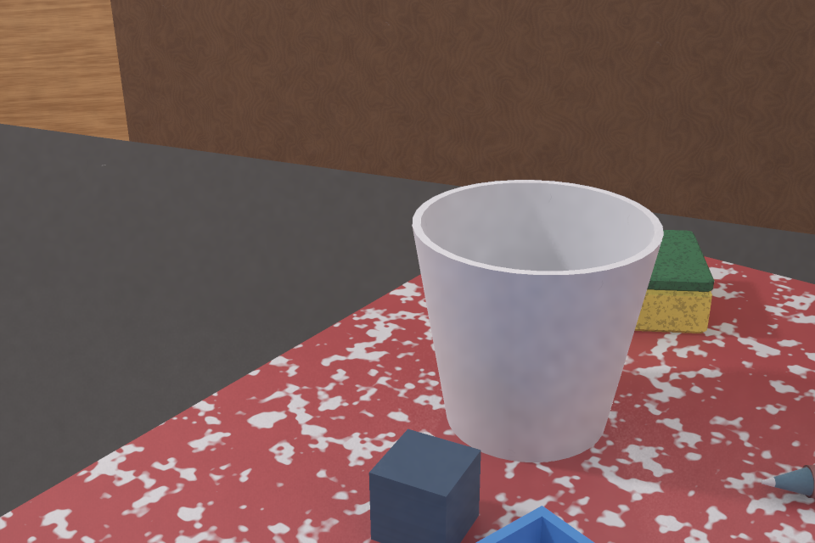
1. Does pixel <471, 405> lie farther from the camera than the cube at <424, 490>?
yes
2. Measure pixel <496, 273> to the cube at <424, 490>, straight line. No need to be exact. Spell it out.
seven centimetres
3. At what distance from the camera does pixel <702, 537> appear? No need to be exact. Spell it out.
thirty-one centimetres
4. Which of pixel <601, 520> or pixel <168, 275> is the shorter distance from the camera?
pixel <601, 520>
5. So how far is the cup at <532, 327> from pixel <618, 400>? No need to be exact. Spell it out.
nine centimetres
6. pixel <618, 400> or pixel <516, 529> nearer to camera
pixel <516, 529>
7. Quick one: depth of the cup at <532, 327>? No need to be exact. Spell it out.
thirty-one centimetres
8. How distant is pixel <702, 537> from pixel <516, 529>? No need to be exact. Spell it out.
seven centimetres
